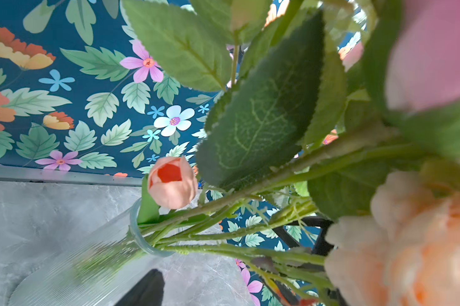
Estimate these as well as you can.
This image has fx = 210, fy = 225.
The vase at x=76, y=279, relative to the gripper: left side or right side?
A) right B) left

B) left

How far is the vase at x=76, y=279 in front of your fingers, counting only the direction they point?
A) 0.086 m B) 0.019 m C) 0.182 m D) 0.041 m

A) 0.086 m

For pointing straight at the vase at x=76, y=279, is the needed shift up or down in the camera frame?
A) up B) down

B) down

